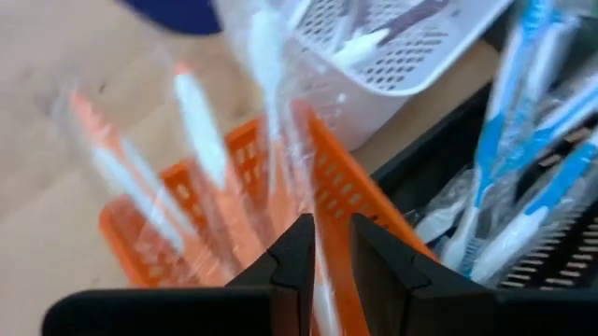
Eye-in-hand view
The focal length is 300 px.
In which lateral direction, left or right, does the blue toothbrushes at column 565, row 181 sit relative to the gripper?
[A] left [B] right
[B]
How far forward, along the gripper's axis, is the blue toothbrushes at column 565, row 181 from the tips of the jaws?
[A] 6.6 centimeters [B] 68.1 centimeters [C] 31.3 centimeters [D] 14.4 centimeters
[A]
